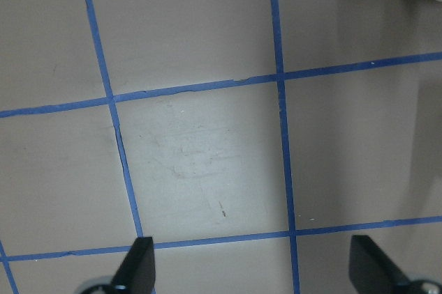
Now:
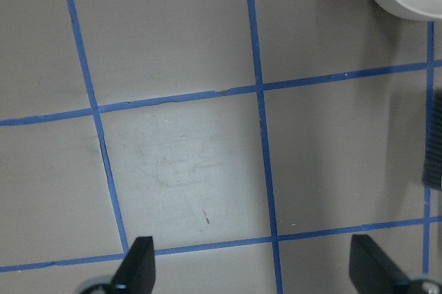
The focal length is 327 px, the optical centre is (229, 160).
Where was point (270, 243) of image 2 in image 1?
[287, 237]
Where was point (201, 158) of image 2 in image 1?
[218, 150]
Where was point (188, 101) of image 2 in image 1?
[205, 90]
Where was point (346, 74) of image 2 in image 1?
[372, 62]
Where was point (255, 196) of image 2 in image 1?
[273, 190]
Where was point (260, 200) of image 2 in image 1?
[278, 193]
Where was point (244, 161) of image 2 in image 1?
[262, 153]
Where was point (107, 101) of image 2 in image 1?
[123, 90]
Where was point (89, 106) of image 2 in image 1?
[104, 95]
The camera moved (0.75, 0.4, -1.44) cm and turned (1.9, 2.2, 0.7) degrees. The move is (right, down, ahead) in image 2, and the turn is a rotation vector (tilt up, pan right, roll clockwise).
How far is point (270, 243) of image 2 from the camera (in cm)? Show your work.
Match in image 1: (287, 237)
Lens distortion: small
Without the rotation = (287, 237) rotated by (-1.9, -2.2, -0.7) degrees = (276, 247)
Shift in x = 276 - 270 = 6 px, too small to triangulate
Estimated depth ~ 52.3 cm
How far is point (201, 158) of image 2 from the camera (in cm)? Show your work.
Match in image 1: (218, 150)
Lens distortion: small
Without the rotation = (218, 150) rotated by (-1.9, -2.2, -0.7) degrees = (205, 161)
Shift in x = 205 - 201 = 4 px, too small to triangulate
Estimated depth ~ 48.8 cm
